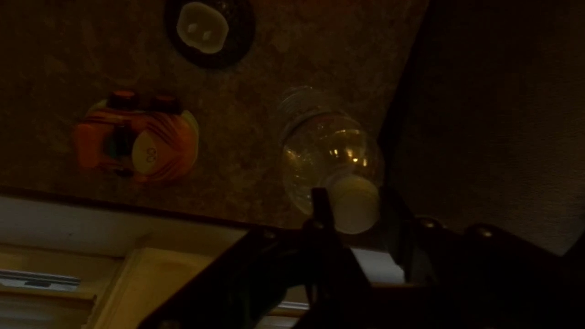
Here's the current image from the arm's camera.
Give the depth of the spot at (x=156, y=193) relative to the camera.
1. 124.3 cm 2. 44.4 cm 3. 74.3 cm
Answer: 2.
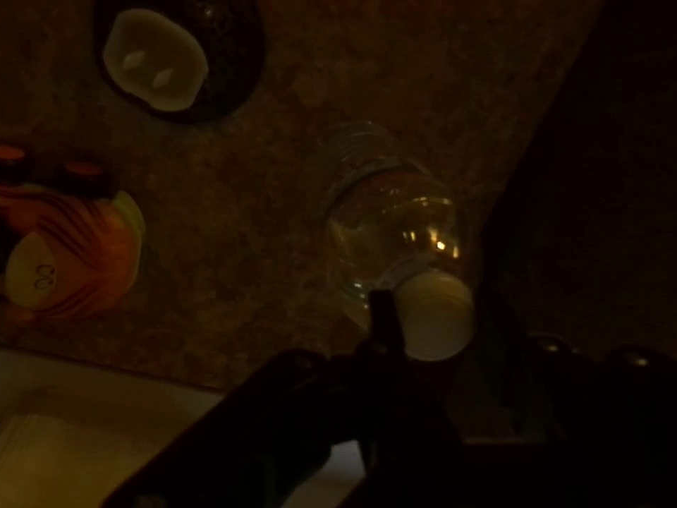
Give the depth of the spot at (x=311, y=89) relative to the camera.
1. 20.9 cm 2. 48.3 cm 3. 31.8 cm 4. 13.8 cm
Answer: 3.
